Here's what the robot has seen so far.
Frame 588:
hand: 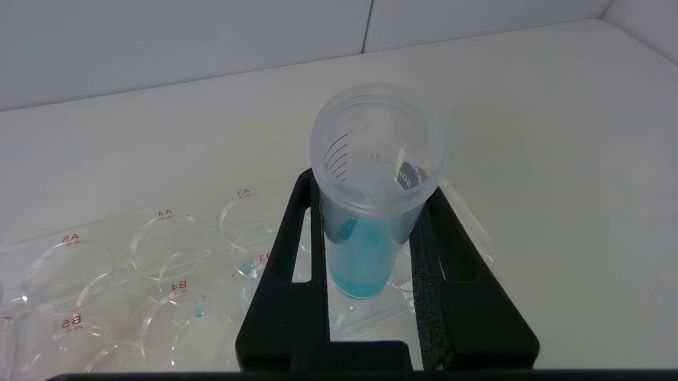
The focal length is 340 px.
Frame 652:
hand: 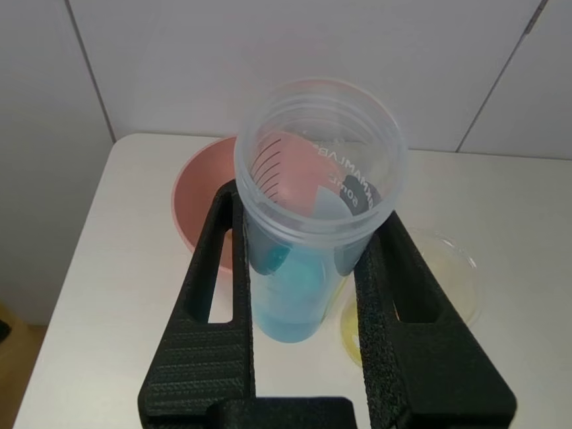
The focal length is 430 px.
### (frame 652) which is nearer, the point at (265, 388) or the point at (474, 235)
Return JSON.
{"value": "point at (265, 388)"}

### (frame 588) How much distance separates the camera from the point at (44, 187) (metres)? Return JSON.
{"value_m": 0.237}

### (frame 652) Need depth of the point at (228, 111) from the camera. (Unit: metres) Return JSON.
{"value_m": 0.457}

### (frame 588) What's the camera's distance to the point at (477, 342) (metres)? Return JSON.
{"value_m": 0.065}

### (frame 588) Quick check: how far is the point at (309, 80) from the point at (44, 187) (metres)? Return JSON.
{"value_m": 0.229}

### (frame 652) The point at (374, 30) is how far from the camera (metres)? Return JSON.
{"value_m": 0.374}

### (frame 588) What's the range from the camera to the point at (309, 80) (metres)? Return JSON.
{"value_m": 0.335}

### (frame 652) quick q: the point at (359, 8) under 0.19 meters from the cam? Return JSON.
{"value": false}

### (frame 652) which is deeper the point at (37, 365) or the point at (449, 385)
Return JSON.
{"value": "point at (37, 365)"}

